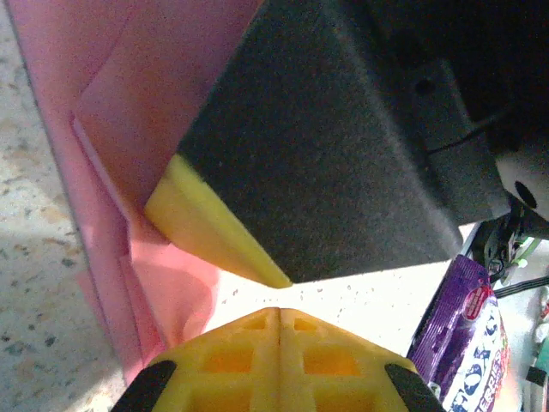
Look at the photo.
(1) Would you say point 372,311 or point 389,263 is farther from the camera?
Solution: point 372,311
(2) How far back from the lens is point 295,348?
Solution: 6.9 centimeters
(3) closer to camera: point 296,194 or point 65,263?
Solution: point 296,194
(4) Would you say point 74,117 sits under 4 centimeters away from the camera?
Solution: no
